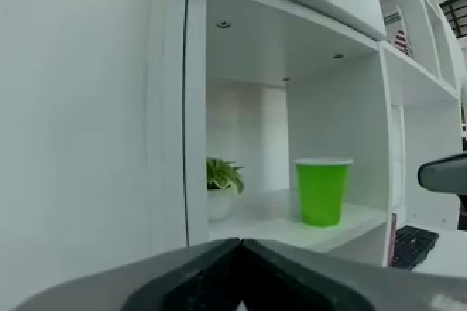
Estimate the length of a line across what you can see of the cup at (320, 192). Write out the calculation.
Actual size ≈ 5.6 cm
Edge pixels: (296, 192), (344, 192)
Apparent size = 344 - 296 = 48 px
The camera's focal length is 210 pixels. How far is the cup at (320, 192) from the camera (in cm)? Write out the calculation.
Depth = focal length · actual size / apparent size = 210 · 5.6 / 48 = 24.5 cm
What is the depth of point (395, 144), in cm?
74.3
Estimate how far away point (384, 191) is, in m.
0.26
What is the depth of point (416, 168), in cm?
72.0
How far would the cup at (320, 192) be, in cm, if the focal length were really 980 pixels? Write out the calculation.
Depth = focal length · actual size / apparent size = 980 · 5.6 / 48 = 114.3 cm
